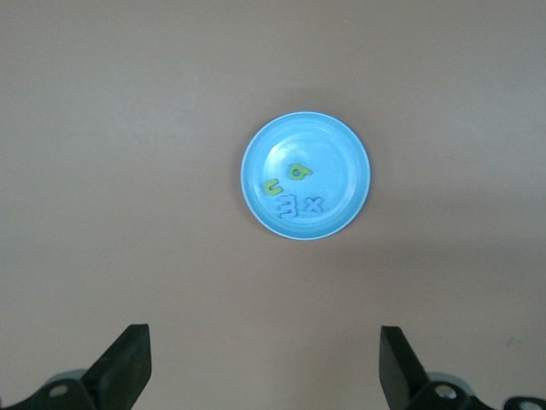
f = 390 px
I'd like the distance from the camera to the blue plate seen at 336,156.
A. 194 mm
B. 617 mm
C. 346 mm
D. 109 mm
B. 617 mm
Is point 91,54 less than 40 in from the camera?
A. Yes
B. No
A. Yes
